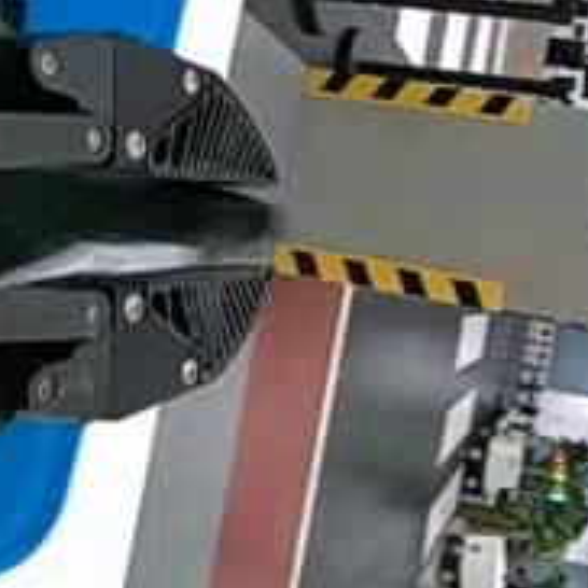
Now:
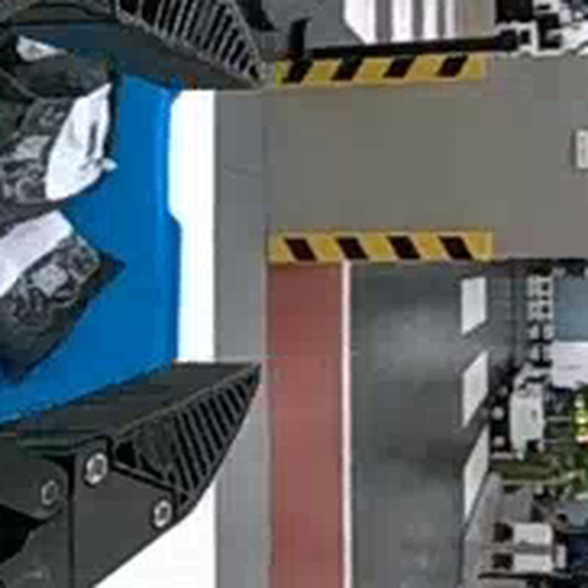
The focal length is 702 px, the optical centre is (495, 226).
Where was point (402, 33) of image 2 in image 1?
[450, 61]
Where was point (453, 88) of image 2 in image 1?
[493, 127]
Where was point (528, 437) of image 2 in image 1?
[501, 485]
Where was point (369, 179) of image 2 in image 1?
[390, 204]
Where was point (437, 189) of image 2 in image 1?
[458, 227]
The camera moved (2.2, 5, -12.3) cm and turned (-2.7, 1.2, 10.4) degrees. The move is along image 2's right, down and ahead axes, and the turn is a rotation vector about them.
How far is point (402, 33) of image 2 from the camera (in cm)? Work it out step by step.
In image 1: (450, 61)
Lens distortion: small
With the camera's turn undone = (450, 61) rotated by (2.7, -1.2, -10.4) degrees = (402, 38)
Shift in y = 38 − 33 = 5 px, too small to triangulate
Depth by eye ≈ 435.7 cm
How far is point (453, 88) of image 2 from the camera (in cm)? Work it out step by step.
In image 1: (493, 127)
Lens distortion: small
With the camera's turn undone = (493, 127) rotated by (2.7, -1.2, -10.4) degrees = (457, 96)
Shift in y = 96 − 88 = 8 px, too small to triangulate
Depth by eye ≈ 241.8 cm
